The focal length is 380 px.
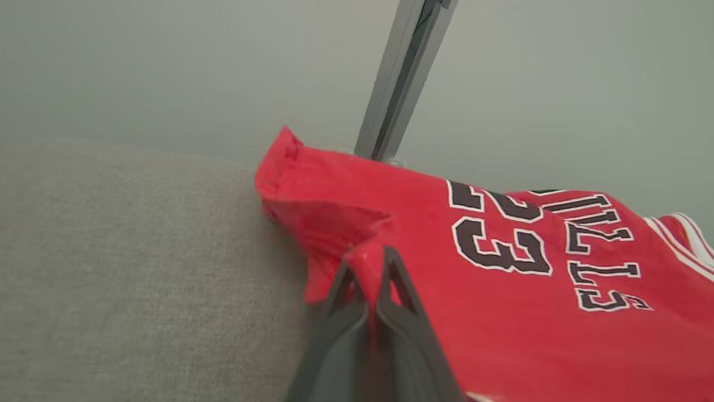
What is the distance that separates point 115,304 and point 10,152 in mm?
147

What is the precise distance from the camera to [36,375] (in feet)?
0.42

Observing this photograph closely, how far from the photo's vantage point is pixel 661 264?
0.876 ft

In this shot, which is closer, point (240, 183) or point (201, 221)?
point (201, 221)

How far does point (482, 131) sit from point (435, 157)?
85mm

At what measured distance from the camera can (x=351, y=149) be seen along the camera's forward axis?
59.4cm

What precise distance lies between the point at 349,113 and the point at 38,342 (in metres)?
0.47

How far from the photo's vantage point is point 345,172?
0.26 metres

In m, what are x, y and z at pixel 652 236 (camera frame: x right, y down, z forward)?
(0.239, 0.028, 0.286)

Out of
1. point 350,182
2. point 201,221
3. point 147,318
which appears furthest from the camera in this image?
point 350,182

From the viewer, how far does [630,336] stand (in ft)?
0.70

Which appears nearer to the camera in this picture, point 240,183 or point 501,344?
point 501,344

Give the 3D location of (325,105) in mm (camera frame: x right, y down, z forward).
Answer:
(-44, -134, 543)

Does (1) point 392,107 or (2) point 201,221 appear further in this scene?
(1) point 392,107

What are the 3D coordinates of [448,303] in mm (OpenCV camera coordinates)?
(50, 56, 200)

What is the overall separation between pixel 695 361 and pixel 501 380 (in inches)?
5.60

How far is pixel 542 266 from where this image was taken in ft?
0.84

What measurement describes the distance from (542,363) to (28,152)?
0.32m

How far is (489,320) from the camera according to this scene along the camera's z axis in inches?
7.82

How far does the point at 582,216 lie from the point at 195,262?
28.9cm

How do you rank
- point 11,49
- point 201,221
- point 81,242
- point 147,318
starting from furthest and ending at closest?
1. point 11,49
2. point 201,221
3. point 81,242
4. point 147,318

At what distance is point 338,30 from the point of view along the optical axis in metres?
0.49

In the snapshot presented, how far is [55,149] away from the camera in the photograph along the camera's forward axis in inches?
9.76
